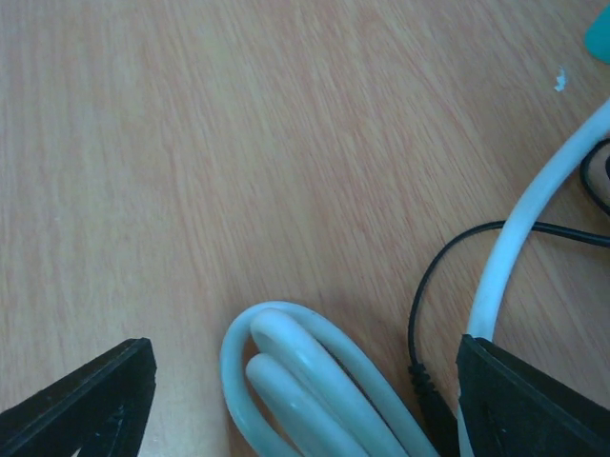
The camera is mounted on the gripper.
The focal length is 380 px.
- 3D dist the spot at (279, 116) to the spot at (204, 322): 8.1 cm
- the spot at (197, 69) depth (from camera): 15.7 cm
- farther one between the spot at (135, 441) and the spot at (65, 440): The spot at (135, 441)
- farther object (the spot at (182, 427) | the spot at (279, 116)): The spot at (279, 116)
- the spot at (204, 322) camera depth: 12.6 cm
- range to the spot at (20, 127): 15.9 cm
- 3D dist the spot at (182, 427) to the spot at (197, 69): 13.6 cm
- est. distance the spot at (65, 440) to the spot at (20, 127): 14.9 cm
